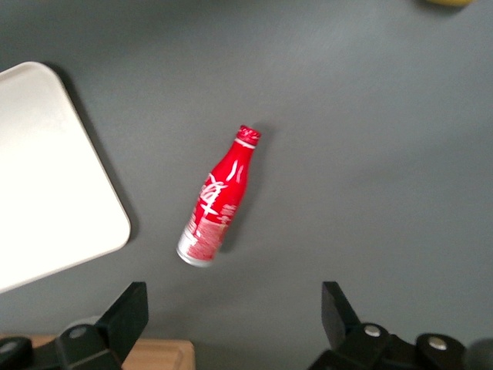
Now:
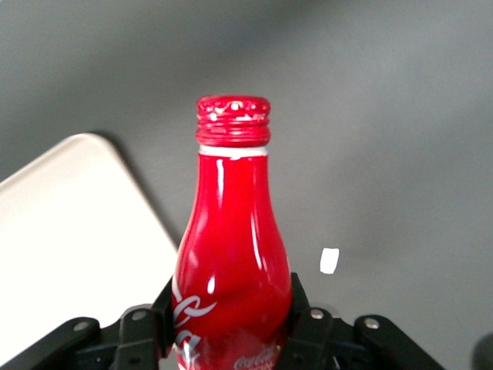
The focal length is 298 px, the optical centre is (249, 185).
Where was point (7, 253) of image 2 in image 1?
out of view
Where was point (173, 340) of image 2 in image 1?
on the gripper
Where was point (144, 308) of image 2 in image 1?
on the gripper
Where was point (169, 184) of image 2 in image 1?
[108, 120]
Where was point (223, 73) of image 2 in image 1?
[163, 28]
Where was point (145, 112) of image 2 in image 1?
[92, 52]
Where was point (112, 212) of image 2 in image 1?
[55, 138]
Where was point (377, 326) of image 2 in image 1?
on the gripper
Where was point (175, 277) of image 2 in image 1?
moved
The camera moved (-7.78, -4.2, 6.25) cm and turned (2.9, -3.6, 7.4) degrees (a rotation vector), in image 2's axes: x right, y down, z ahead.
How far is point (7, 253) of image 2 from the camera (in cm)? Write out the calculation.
Match in image 1: out of view, so can't triangulate
Depth by eye: about 37.3 cm
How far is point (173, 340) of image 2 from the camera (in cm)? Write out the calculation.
Match in image 1: it moves with the camera, so can't triangulate
Depth by eye: about 12.3 cm
